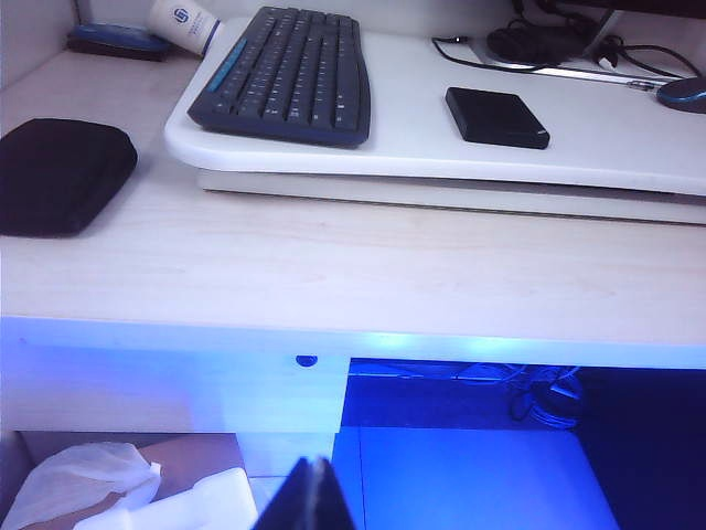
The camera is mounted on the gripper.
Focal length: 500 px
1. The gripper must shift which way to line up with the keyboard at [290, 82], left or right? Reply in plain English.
Pretty sure it's left.
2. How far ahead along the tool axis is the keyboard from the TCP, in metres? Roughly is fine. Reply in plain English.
I'd say 0.44 metres.
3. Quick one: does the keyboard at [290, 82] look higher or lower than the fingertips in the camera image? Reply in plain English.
In the camera image, the keyboard at [290, 82] appears higher than the fingertips.
